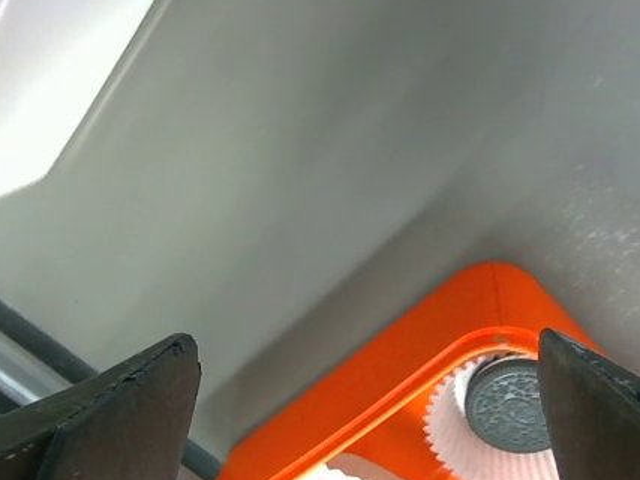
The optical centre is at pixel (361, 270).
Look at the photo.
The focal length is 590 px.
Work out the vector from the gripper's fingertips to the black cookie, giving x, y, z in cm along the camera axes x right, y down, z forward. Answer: (6.0, 3.7, 8.7)
